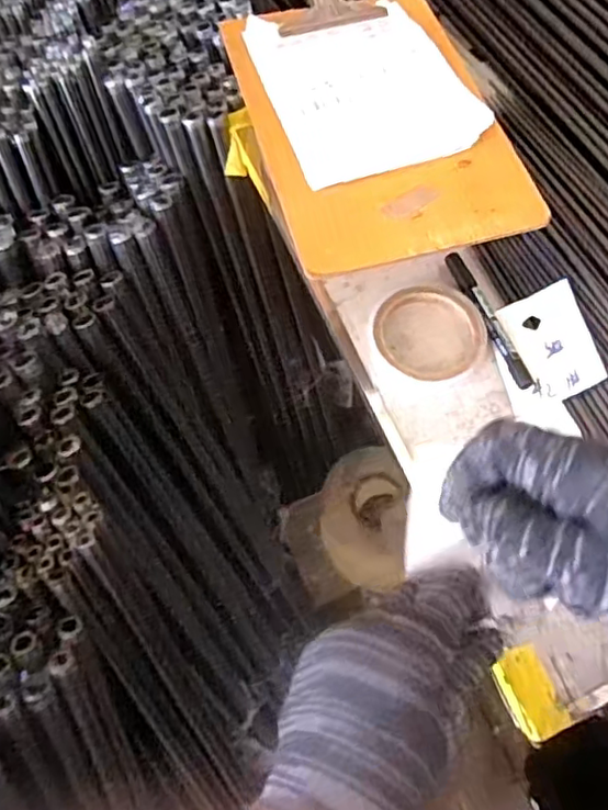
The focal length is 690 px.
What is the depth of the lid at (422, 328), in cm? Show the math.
Edges: (372, 334), (487, 334)
Physical span across the line of sight ≈ 9.8 cm
Span in the image = 487 - 372 = 115 px
Distance from the camera = focal length × physical span / span in the image = 690 × 9.8 / 115 = 58.8 cm
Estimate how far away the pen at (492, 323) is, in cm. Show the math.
Edges: (449, 253), (530, 389)
Physical span across the line of sight ≈ 13.7 cm
Span in the image = √((530 - 449)² + (389 - 253)²) = 158 px
Distance from the camera = focal length × physical span / span in the image = 690 × 13.7 / 158 = 59.8 cm
